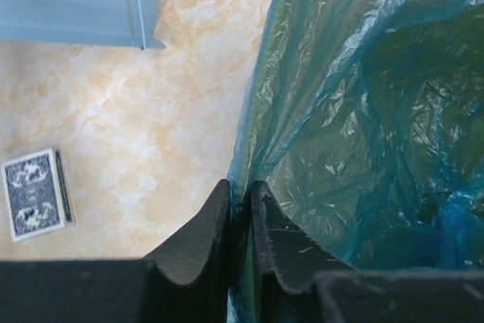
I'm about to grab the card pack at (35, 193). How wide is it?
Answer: From the image, the width of the card pack at (35, 193) is estimated at 6.9 centimeters.
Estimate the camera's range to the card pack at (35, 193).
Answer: From where the picture was taken, the card pack at (35, 193) is about 44.7 centimeters away.
